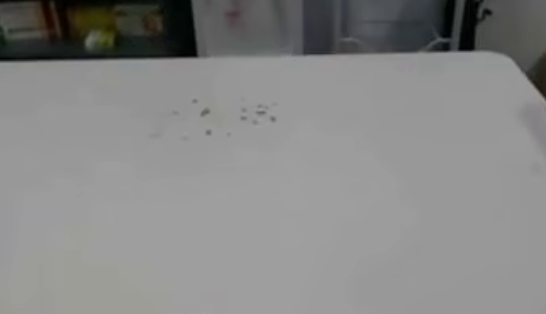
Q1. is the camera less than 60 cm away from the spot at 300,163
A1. yes

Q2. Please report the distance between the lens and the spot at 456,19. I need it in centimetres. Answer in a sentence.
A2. The spot at 456,19 appears at a camera distance of 153.2 cm.

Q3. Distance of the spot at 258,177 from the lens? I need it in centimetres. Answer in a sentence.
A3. The spot at 258,177 lies at roughly 45.5 cm from the camera.

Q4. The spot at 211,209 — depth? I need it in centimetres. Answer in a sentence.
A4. Measured from the camera, the spot at 211,209 is 41.8 cm away.

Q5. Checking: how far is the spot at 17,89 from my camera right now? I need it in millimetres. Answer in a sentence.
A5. The spot at 17,89 sits 634 mm from the camera.

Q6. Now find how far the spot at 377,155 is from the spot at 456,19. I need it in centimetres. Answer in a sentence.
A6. As the crow flies, the spot at 456,19 to the spot at 377,155 is 119.0 cm.

